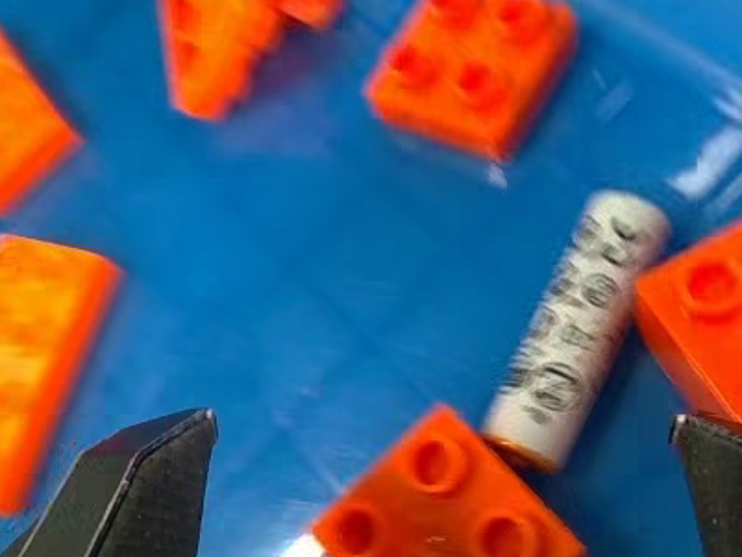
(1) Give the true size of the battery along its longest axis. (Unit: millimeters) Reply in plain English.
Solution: I'd put the battery at 50 mm.
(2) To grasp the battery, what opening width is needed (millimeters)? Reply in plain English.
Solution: Something like 15 mm.
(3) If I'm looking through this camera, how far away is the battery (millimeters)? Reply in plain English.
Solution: About 123 mm.
